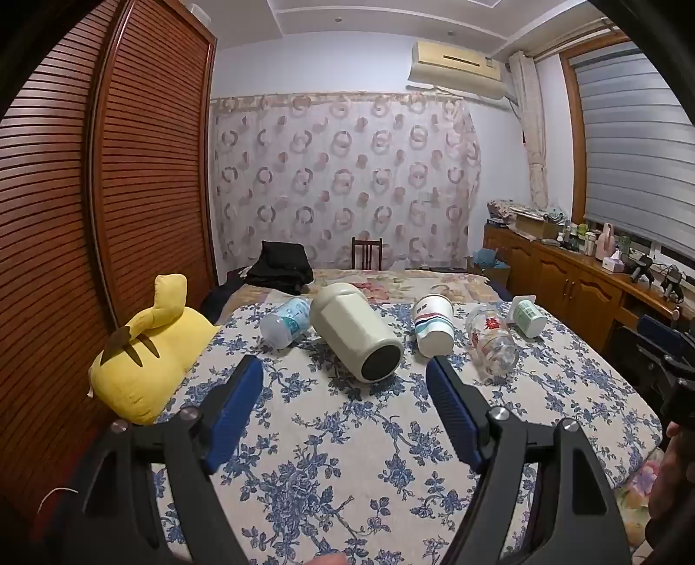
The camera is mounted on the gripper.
| the blue-flowered bedspread at [329, 435] distance from viewpoint (m) | 0.24 |
| distance from camera to the wooden cabinet at [568, 277] (m) | 1.17 |
| sensor-to-small green-and-white cup at [530, 315] distance (m) | 0.38 |
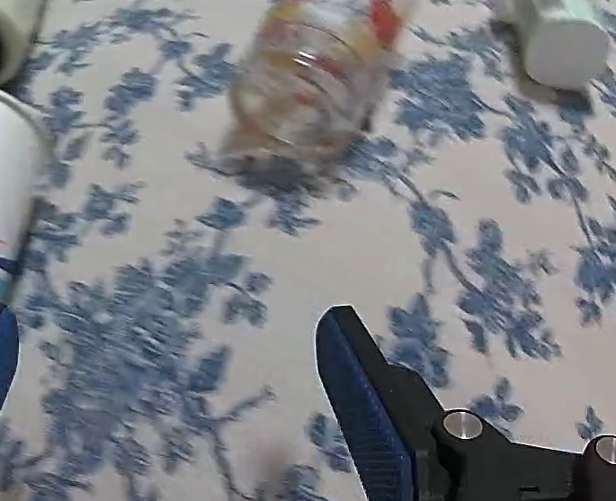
| the spot at pixel [112, 272] distance from viewpoint (m) | 0.19 |
| distance from camera to the spot at pixel [357, 139] (m) | 0.24 |
| sensor-to-spot at pixel [263, 100] distance (m) | 0.21 |
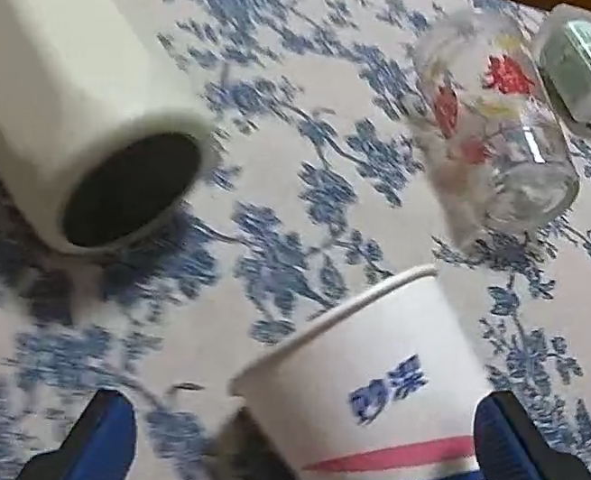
| the spot at pixel [70, 54] distance from viewpoint (m) | 0.15 |
| distance from camera to the small green bottle at [583, 74] (m) | 0.32 |
| sensor-to-cream canister at [60, 87] distance (m) | 0.15 |
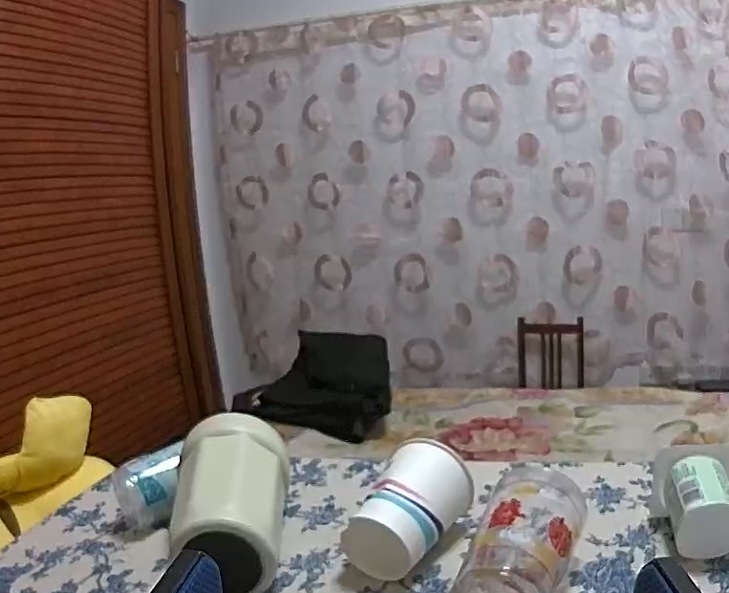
| the small green-labelled cup at [699, 498] distance from viewpoint (m) | 0.31 |
| distance from camera to the striped white paper cup at [411, 508] (m) | 0.35 |
| sensor-to-spot at pixel [495, 169] distance (m) | 2.12 |
